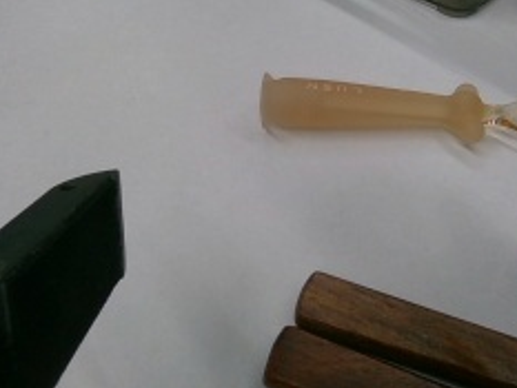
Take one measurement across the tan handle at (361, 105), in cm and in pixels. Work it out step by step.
Actual size ≈ 7.7 cm
Edge pixels: (263, 98), (482, 115)
Size in pixels = √((482 - 263)² + (115 - 98)²) = 220 px
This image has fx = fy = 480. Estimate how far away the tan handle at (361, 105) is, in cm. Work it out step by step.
Depth = focal length × actual size / size in pixels = 480 × 7.7 / 220 = 16.8 cm
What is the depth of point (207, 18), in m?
0.240
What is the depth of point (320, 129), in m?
0.180
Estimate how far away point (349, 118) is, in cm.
17.4
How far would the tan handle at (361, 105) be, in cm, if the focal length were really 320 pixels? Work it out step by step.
Depth = focal length × actual size / size in pixels = 320 × 7.7 / 220 = 11.2 cm
